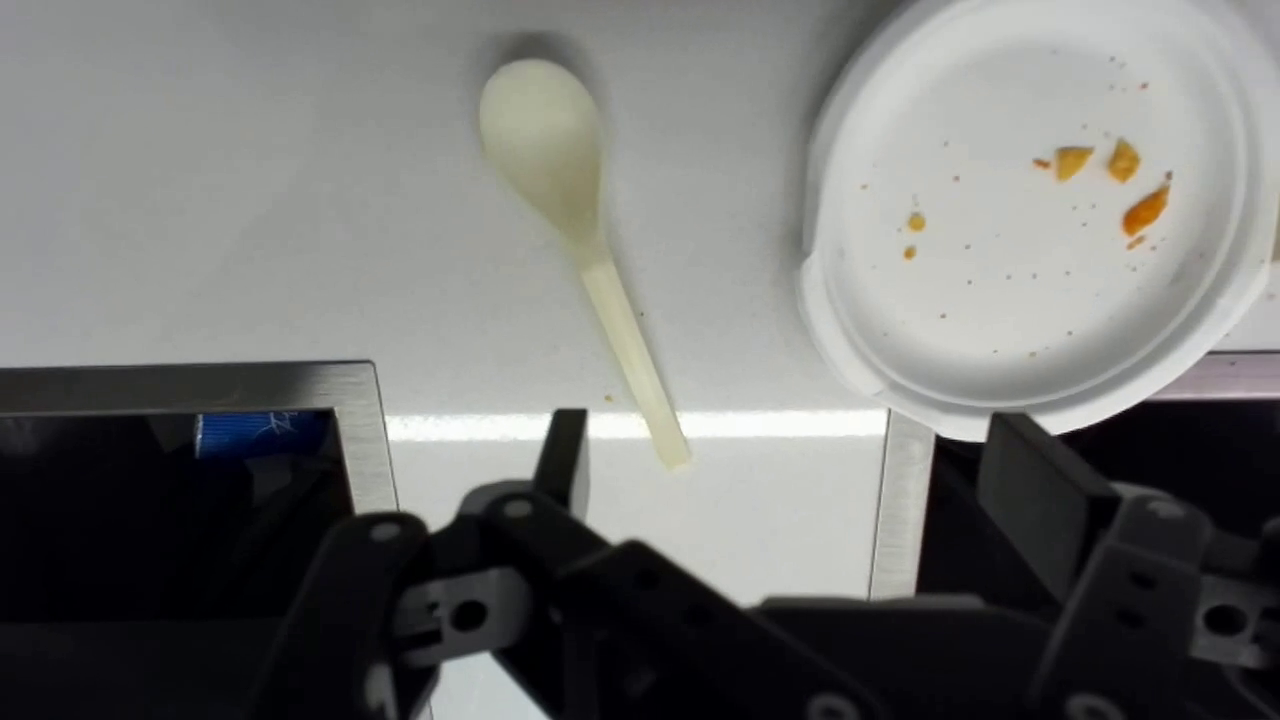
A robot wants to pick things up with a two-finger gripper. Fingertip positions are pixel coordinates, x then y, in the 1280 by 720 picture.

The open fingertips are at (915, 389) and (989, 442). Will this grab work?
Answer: No

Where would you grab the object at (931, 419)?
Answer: [[931, 474], [968, 351]]

